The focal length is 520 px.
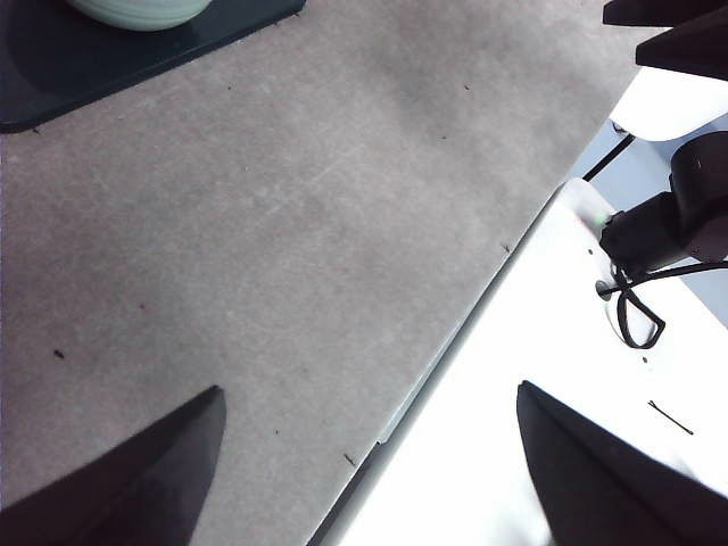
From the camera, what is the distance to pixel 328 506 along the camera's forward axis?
0.28 m

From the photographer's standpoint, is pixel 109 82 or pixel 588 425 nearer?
pixel 588 425

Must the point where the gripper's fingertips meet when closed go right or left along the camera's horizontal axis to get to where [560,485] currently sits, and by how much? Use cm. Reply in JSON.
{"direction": "right", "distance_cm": 3.5}

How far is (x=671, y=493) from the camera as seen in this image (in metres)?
0.07

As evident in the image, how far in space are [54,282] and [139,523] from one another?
207 millimetres

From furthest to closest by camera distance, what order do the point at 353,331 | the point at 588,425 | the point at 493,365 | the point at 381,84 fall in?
the point at 381,84, the point at 493,365, the point at 353,331, the point at 588,425

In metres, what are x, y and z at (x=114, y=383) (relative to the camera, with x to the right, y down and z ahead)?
(-0.124, 0.053, 0.250)

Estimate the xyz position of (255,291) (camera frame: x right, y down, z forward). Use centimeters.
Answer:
(-6.9, 1.1, 30.2)

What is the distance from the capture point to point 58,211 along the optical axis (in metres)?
0.27

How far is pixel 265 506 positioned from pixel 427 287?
0.18 metres

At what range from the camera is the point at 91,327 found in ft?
0.83

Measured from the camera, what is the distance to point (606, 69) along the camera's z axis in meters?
0.63

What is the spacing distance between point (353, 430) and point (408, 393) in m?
0.05

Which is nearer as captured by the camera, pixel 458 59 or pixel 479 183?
pixel 479 183

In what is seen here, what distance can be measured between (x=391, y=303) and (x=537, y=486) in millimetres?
240

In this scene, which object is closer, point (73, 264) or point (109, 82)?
point (73, 264)

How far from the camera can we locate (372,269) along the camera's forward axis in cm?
34.9

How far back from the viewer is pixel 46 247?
10.08 inches

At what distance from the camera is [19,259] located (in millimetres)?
249

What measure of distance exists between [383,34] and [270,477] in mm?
362

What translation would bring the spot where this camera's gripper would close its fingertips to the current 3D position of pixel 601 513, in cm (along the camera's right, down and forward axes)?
(3.6, 1.0, -3.9)

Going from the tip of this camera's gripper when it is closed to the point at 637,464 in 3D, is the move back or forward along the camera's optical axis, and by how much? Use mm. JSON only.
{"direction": "back", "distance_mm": 40}

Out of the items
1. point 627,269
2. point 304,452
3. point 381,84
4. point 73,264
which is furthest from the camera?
point 627,269

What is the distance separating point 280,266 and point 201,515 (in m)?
0.14

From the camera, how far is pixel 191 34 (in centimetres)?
34.1

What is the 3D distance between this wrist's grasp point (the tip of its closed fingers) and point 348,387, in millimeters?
190

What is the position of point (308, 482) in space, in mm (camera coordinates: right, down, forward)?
(-34, 112, 278)
